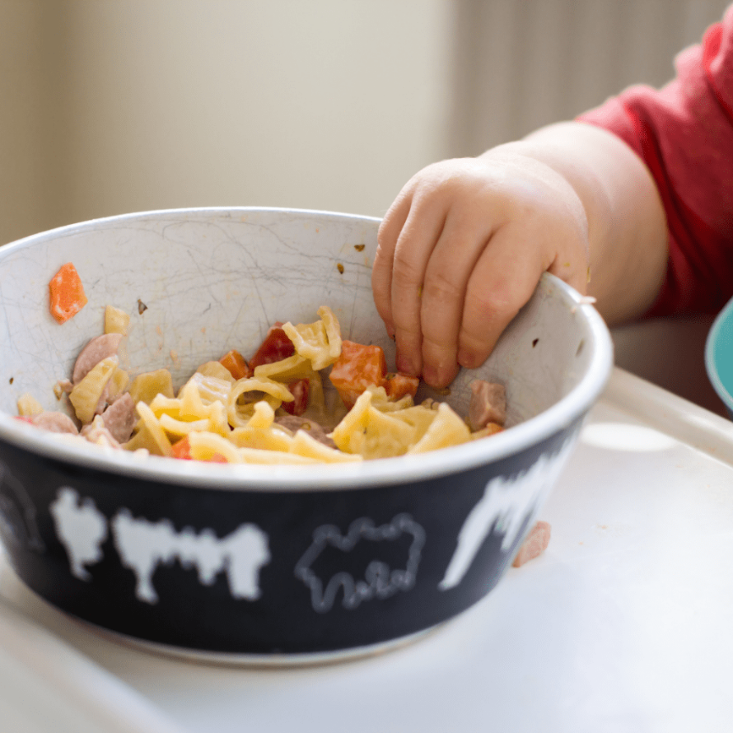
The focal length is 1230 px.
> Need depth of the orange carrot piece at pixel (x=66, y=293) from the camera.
28.4 cm
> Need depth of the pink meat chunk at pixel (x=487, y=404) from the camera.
27.9 cm
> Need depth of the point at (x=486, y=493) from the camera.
21.3 cm
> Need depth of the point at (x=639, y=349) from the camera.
38.8 cm
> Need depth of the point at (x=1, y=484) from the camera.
21.6 cm
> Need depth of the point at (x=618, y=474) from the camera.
29.6 cm
